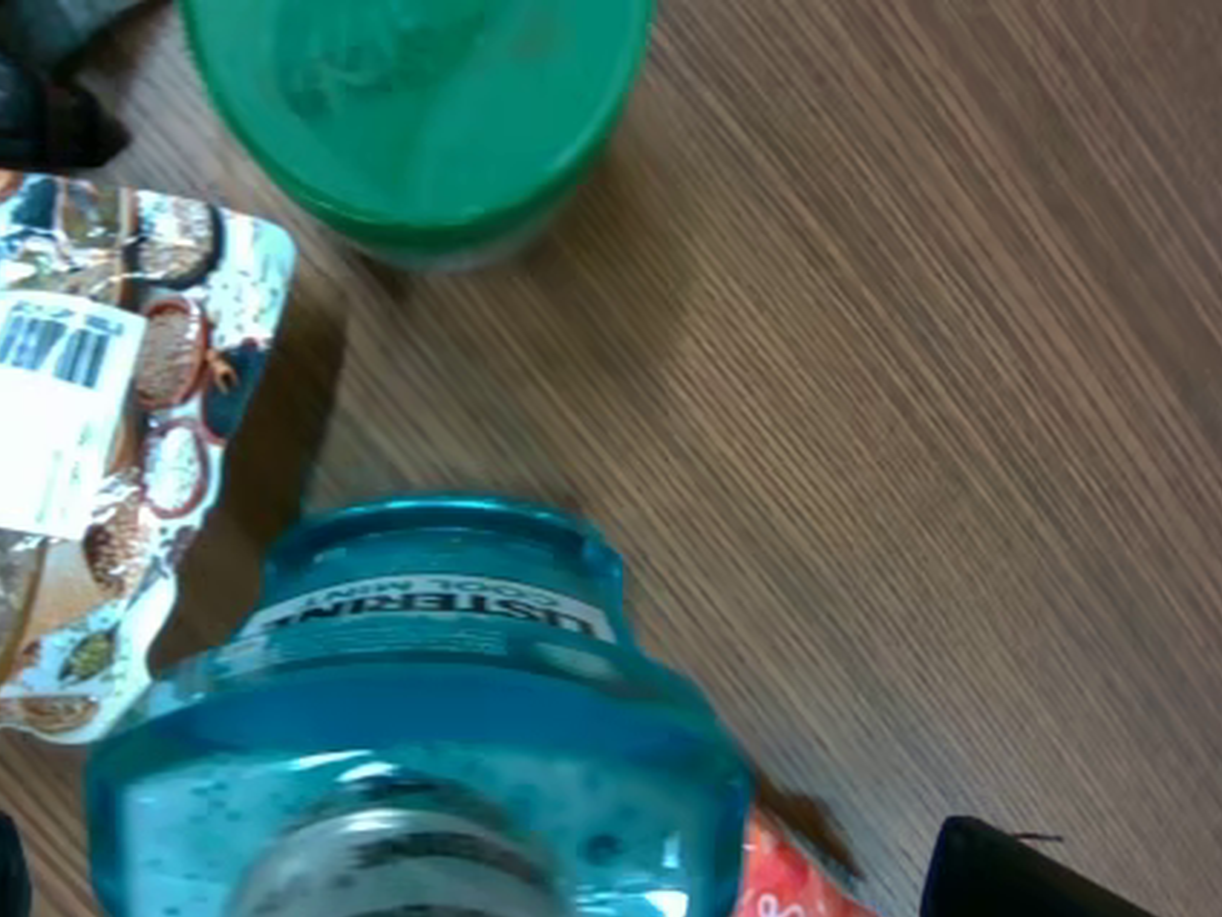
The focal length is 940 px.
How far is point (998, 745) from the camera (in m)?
0.240
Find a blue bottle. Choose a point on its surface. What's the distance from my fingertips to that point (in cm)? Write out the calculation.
Where the fingertips would meet: pixel (472, 860), depth: about 9.5 cm
Blue bottle: pixel (436, 679), depth: about 10.0 cm
Ahead = object depth - fingertip depth = 10.0 - 9.5 = 0.5 cm
Right of the fingertips: about -0.4 cm
Down from the fingertips: about -1.7 cm
Straight-line distance = sqrt(ahead^2 + right^2 + down^2) = sqrt(0.5^2 + (-0.4)^2 + (-1.7)^2) = 1.8 cm
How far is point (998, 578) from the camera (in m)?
0.232
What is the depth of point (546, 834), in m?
0.095
